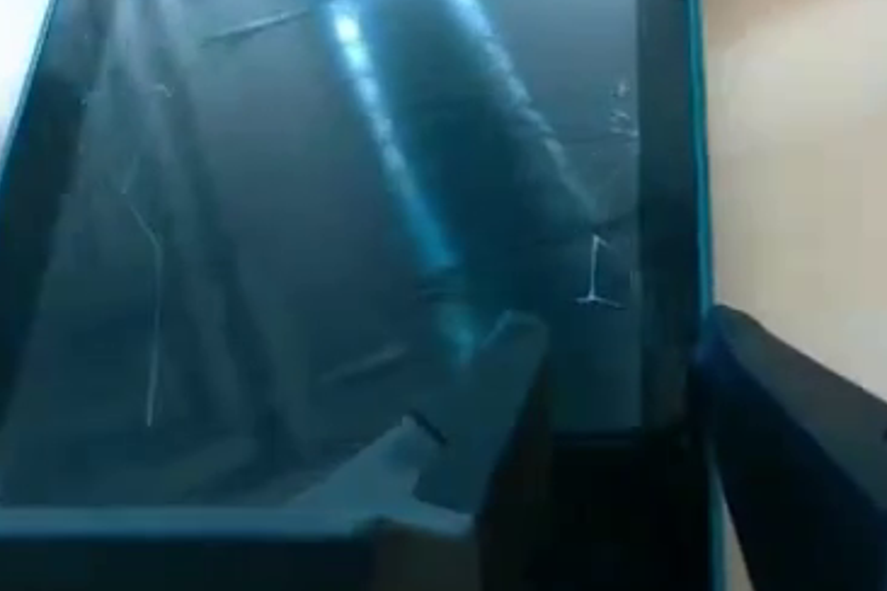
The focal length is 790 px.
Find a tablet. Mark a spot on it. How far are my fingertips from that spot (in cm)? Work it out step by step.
Where the fingertips would meet: at (632, 348), depth ~ 11.0 cm
Tablet: at (355, 134), depth ~ 12.6 cm
Ahead = object depth - fingertip depth = 12.6 - 11.0 = 1.6 cm
Right of the fingertips ~ -4.3 cm
Down from the fingertips ~ -3.1 cm
Straight-line distance = sqrt(ahead**2 + right**2 + down**2) = sqrt(1.6**2 + (-4.3)**2 + (-3.1)**2) = 5.5 cm
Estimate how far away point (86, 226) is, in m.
0.12
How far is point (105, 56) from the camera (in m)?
0.13
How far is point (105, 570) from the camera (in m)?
0.04
